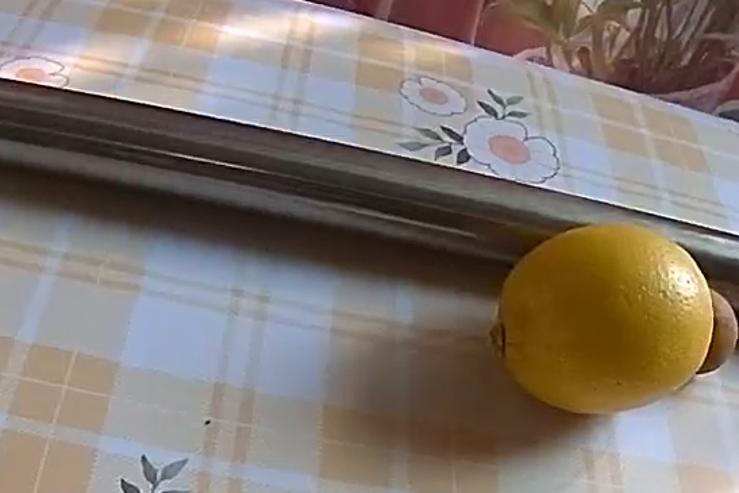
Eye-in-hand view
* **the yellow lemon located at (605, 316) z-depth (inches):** 10
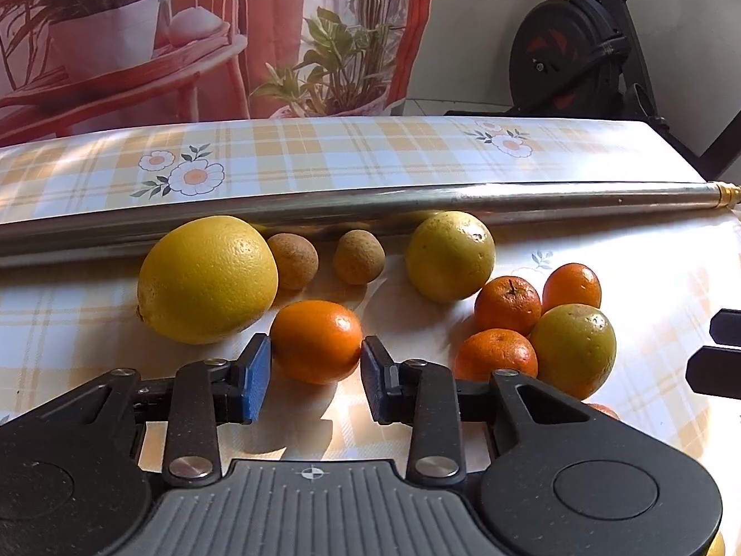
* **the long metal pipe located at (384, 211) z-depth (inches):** 9
